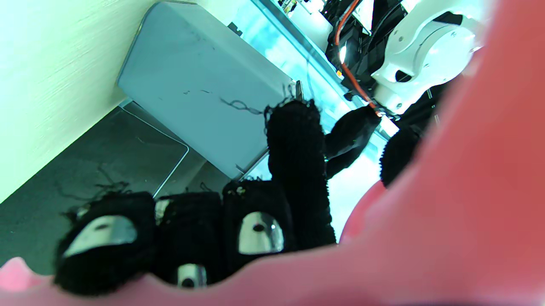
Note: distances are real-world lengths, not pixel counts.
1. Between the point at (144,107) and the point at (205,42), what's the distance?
14.7 cm.
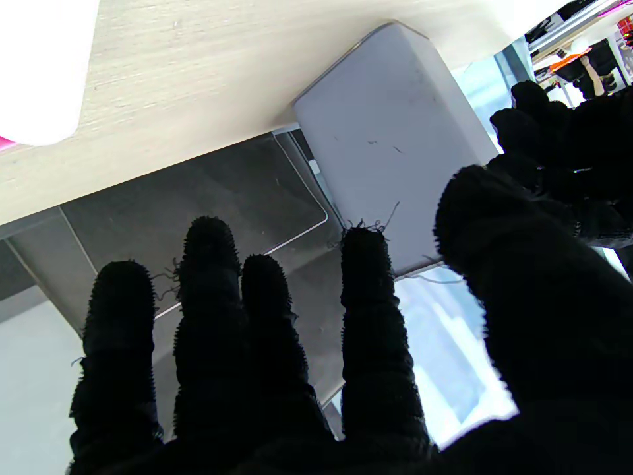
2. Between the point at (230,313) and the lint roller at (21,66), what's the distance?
11.9 cm.
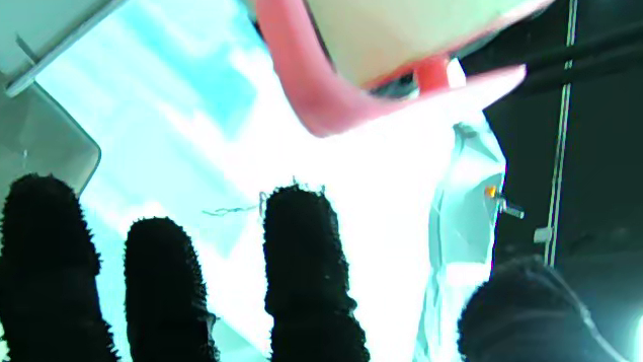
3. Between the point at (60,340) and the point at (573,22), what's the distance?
374.2 cm.
